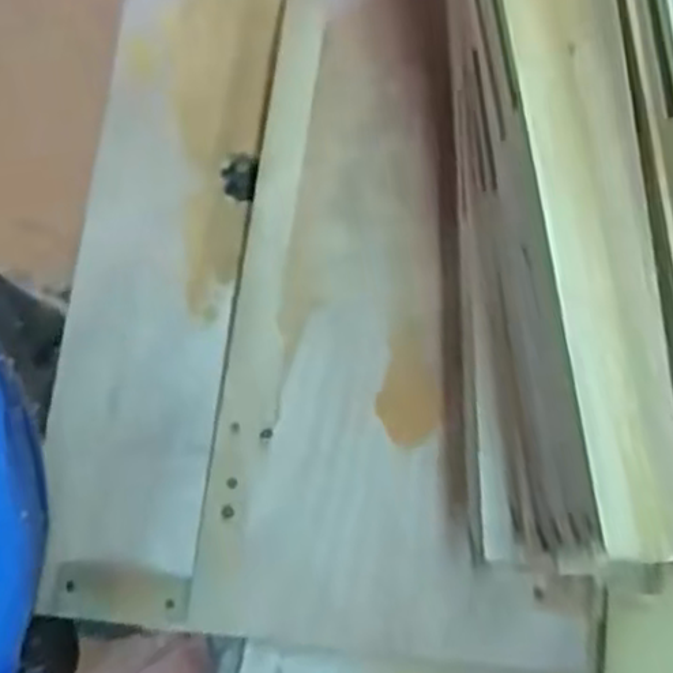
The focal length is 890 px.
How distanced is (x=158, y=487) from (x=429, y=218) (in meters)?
0.338

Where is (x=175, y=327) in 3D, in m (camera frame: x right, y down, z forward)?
(-0.134, -0.009, 0.734)

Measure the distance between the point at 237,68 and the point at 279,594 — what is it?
437 millimetres

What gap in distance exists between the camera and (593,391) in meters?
0.452

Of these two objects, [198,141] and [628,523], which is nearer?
[628,523]

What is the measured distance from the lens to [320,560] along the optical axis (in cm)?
69.8

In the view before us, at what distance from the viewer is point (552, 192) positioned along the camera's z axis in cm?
48.6

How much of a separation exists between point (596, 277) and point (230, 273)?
14.07 inches

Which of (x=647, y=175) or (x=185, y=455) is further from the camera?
(x=185, y=455)

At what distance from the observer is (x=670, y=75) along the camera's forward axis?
0.469 metres

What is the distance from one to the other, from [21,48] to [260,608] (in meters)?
1.196

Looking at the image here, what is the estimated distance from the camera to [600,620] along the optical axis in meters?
0.696

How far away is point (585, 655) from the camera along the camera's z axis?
2.300 ft

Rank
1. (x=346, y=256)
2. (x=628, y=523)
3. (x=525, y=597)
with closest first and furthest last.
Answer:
(x=628, y=523), (x=525, y=597), (x=346, y=256)

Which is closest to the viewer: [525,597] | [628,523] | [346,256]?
[628,523]

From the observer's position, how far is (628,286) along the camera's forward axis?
0.463 m

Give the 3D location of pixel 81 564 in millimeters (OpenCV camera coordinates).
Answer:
(-191, 165, 678)

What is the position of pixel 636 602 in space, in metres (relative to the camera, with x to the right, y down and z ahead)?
(0.216, 0.189, 0.705)

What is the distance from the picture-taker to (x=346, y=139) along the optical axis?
2.539 ft

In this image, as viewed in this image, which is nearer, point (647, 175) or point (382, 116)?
point (647, 175)

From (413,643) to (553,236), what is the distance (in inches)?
14.21

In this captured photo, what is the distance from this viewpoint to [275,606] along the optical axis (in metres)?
0.694

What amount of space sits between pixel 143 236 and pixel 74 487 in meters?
0.208
